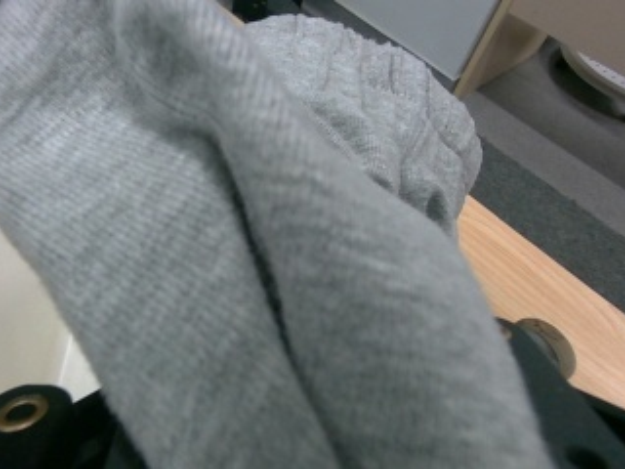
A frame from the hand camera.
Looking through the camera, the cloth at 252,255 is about 0.060 meters away.
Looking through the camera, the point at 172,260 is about 0.059 meters away.
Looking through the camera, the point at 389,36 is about 1.589 meters away.
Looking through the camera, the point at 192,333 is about 0.057 meters away.
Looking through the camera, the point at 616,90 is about 1.588 meters away.
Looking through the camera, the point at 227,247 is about 0.060 meters away.
